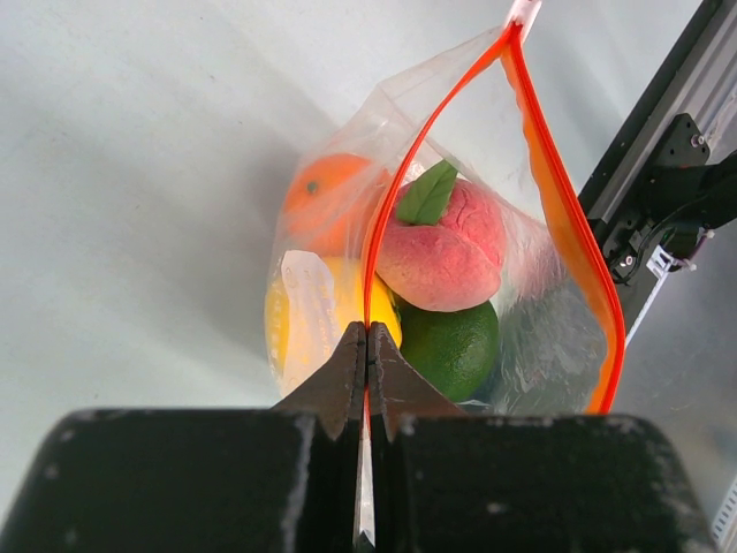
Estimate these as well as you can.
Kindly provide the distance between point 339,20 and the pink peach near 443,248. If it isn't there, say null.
216 millimeters

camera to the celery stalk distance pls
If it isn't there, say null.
null

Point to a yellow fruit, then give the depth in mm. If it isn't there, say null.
305,317, 202 millimeters

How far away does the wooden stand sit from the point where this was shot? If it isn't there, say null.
null

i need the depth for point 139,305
303 millimeters

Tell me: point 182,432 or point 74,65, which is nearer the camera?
point 182,432

